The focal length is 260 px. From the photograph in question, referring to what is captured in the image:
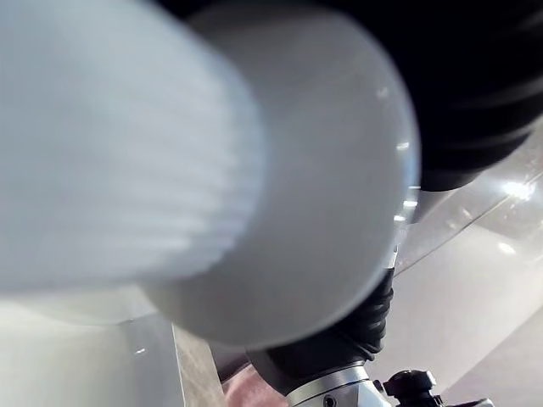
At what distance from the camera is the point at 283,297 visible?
11.1 cm

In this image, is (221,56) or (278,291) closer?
(221,56)

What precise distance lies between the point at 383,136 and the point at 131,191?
2.83 inches

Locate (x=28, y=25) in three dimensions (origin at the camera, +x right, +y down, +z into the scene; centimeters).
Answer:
(-5.1, -3.8, 5.1)

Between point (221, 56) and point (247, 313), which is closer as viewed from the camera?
point (221, 56)

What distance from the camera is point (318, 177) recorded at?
90 mm

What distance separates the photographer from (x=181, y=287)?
109 mm

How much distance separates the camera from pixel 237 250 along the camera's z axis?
0.324 feet

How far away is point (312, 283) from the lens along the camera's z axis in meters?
0.106

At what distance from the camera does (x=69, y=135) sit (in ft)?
0.198

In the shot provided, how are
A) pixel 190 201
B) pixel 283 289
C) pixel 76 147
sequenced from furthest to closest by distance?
pixel 283 289 > pixel 190 201 > pixel 76 147

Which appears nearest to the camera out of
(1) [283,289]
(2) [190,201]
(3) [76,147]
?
(3) [76,147]

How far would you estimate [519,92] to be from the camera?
0.310 ft

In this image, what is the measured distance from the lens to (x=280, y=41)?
6.2 centimetres

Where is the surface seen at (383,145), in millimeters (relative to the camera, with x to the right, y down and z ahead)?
(29, -18, 70)

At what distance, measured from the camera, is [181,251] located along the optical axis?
0.307 feet

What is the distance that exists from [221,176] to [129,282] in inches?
2.04

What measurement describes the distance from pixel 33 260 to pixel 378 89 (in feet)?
0.343

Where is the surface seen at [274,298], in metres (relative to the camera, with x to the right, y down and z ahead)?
(-0.002, 0.037, 0.111)

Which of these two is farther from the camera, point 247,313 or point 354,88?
point 247,313

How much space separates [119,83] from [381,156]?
70 mm
